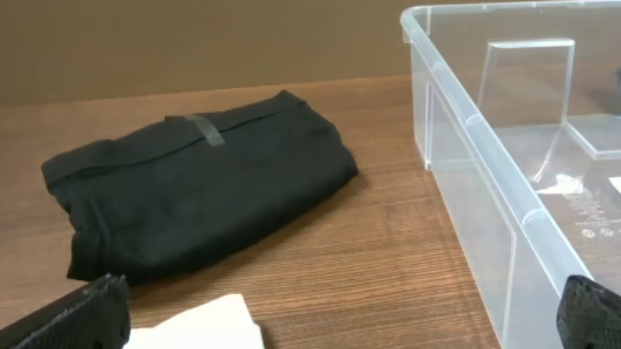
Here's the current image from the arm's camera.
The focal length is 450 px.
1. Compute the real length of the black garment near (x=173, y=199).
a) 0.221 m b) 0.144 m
a
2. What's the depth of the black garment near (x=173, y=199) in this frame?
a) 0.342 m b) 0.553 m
a
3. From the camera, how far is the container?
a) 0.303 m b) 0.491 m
b
